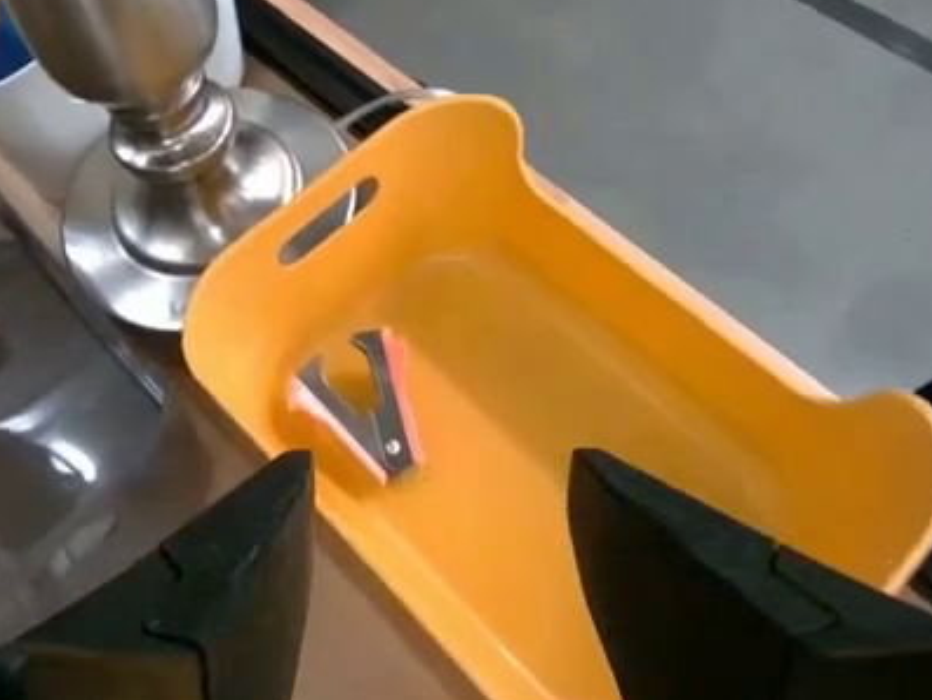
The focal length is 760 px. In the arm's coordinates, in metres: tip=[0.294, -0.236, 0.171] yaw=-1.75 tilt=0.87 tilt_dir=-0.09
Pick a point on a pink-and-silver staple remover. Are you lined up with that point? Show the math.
Pink-and-silver staple remover: at (388, 421)
Spot straight below the gripper: (468, 646)
Error right in the picture: about -0.026 m
Error up in the picture: about 0.079 m
Picture right, in the arm's axes = (cos(yaw), sin(yaw)) = (cos(-1.75), sin(-1.75)) = (-0.178, -0.984)
Picture up, in the arm's axes = (-sin(yaw), cos(yaw)) = (0.984, -0.178)
Move = error right * picture right + error up * picture up = -0.026 * (-0.178, -0.984) + 0.079 * (0.984, -0.178) = (0.082, 0.012) m
Target = tip + move = (0.294, -0.236) + (0.082, 0.012) = (0.376, -0.224) m
Distance to move = sqrt(0.082^2 + 0.012^2) = 0.083 m
Lined up (within 0.02 m)? 0.083 >= 0.02, so no
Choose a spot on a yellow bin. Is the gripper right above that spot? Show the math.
Yellow bin: at (531, 395)
Spot straight below the gripper: (468, 646)
Error right in the picture: about 0.029 m
Error up in the picture: about 0.092 m
Picture right, in the arm's axes = (cos(yaw), sin(yaw)) = (cos(-1.75), sin(-1.75)) = (-0.178, -0.984)
Picture up, in the arm's axes = (-sin(yaw), cos(yaw)) = (0.984, -0.178)
Move = error right * picture right + error up * picture up = 0.029 * (-0.178, -0.984) + 0.092 * (0.984, -0.178) = (0.085, -0.045) m
Target = tip + move = (0.294, -0.236) + (0.085, -0.045) = (0.379, -0.281) m
Distance to move = sqrt(0.085^2 + (-0.045)^2) = 0.096 m
Lined up (within 0.02 m)? 0.096 >= 0.02, so no
